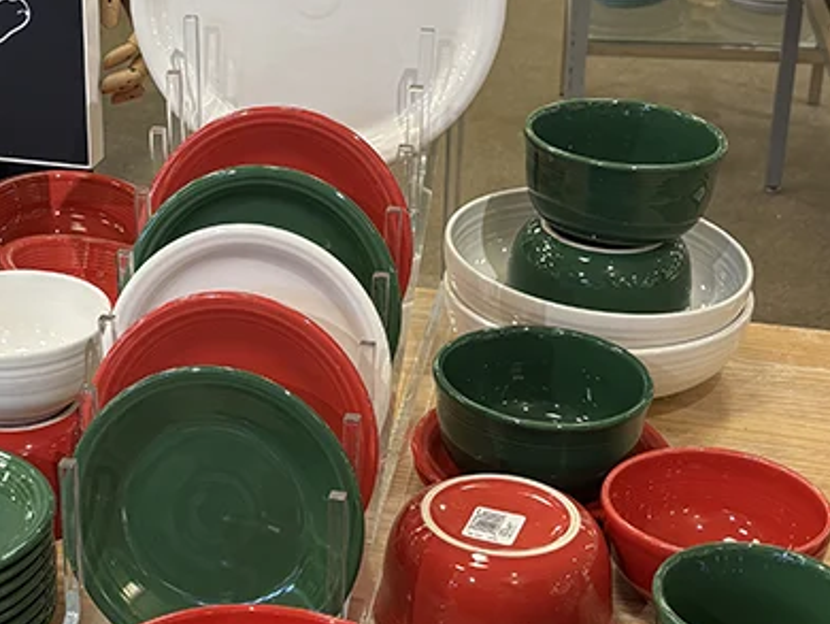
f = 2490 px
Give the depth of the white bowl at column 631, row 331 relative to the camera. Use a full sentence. From the lens, the white bowl at column 631, row 331 is about 1.8 metres away.
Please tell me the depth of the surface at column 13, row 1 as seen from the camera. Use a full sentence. The camera sees the surface at column 13, row 1 at a depth of 2.0 metres.
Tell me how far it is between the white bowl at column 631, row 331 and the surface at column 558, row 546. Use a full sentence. The distance from the white bowl at column 631, row 331 to the surface at column 558, row 546 is 0.3 metres.
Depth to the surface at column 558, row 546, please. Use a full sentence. The surface at column 558, row 546 is at a depth of 1.6 metres.
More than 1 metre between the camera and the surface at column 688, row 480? yes
